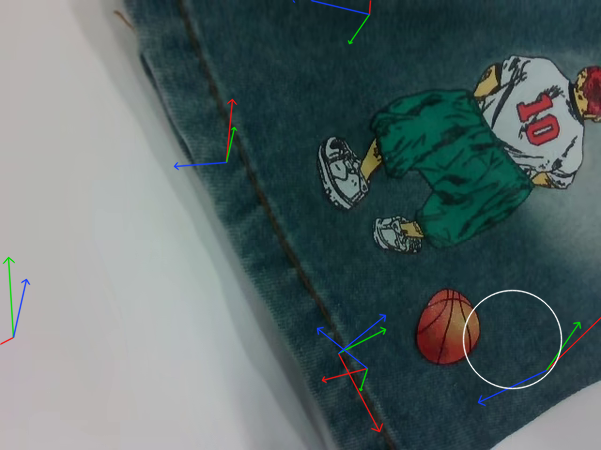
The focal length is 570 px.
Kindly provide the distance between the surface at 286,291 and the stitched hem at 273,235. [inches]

0.7 inches

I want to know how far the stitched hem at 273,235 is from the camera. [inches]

7.2 inches

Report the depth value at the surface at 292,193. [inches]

7.4 inches

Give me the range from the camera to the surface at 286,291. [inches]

7.2 inches

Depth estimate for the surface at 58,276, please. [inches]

6.2 inches

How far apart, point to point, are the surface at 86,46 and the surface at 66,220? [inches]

2.0 inches

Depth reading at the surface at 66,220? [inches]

6.3 inches

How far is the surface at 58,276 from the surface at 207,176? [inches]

2.0 inches

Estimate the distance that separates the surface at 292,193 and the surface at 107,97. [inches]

2.5 inches

